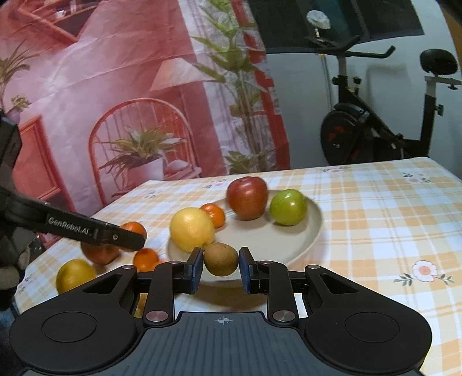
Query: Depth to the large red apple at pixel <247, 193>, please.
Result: about 10.9 inches
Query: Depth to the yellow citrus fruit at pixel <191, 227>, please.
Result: about 9.8 inches
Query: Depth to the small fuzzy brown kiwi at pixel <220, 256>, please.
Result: about 5.2 inches
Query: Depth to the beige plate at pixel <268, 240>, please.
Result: about 9.9 inches
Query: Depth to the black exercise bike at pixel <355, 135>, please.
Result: about 40.5 inches
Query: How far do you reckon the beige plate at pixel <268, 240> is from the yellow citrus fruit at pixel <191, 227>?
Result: about 3.7 inches
